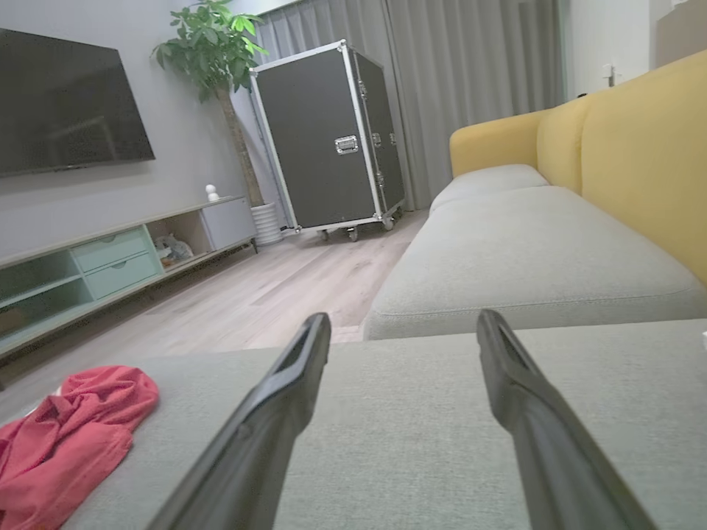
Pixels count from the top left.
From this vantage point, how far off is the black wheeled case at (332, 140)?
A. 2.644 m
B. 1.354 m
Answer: A. 2.644 m
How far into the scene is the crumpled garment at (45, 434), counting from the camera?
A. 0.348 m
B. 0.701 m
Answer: A. 0.348 m
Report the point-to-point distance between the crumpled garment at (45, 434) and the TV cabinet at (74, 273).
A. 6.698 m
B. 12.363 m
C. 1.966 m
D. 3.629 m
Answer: C. 1.966 m
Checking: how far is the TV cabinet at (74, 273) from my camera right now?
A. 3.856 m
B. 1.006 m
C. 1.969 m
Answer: C. 1.969 m
